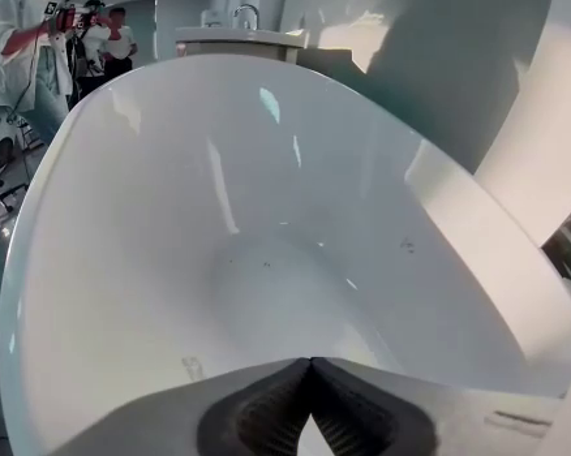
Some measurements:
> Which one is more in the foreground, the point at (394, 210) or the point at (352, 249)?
point at (394, 210)
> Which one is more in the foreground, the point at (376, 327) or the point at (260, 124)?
point at (376, 327)
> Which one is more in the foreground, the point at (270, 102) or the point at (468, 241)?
point at (468, 241)
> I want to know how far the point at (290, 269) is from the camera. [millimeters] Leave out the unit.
606
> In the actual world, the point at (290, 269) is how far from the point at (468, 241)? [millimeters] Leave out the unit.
484
